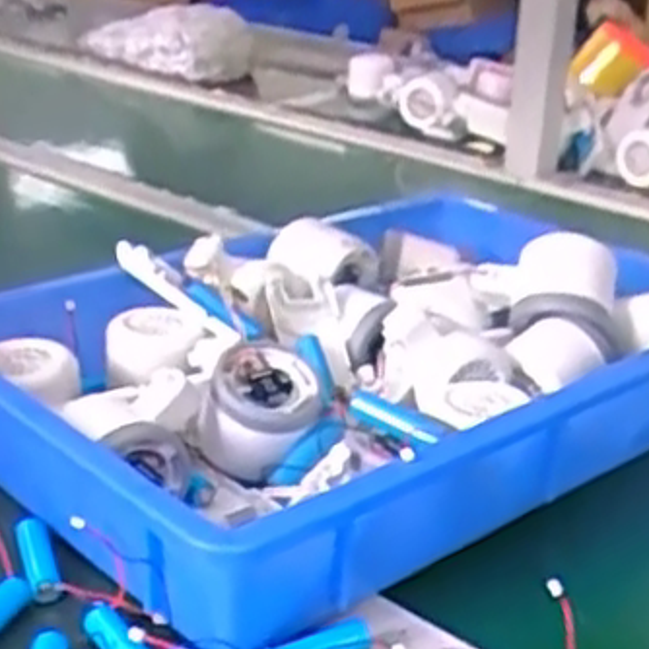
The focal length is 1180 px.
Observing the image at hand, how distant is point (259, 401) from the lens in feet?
1.951

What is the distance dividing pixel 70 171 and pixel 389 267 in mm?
470

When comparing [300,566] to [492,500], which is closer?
[300,566]

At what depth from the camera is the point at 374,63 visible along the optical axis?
1424 millimetres

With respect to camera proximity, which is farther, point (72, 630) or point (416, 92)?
point (416, 92)

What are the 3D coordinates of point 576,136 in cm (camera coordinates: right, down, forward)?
(25.5, -18.9, 120.4)

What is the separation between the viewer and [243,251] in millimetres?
737

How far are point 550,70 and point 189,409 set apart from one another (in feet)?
2.221

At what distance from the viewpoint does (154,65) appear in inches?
60.71

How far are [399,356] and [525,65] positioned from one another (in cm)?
59.1

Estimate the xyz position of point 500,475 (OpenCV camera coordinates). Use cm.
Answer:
(8.3, 7.1, 55.0)

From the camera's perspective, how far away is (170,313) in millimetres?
660

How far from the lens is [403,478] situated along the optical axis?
0.489 metres

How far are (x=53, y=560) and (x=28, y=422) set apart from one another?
0.091 meters

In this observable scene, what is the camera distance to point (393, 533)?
0.513 metres

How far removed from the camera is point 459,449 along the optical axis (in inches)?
20.14

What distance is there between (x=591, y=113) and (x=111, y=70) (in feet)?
2.227

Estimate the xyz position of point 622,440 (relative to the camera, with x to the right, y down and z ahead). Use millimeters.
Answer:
(162, 63, 636)

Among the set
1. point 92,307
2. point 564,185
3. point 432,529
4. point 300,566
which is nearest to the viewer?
point 300,566

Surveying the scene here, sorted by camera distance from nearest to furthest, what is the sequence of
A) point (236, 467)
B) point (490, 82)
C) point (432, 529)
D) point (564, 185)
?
point (432, 529) < point (236, 467) < point (564, 185) < point (490, 82)

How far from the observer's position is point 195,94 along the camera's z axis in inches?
61.68

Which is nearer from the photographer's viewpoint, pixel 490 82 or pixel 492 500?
pixel 492 500

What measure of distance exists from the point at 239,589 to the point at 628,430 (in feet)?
0.853
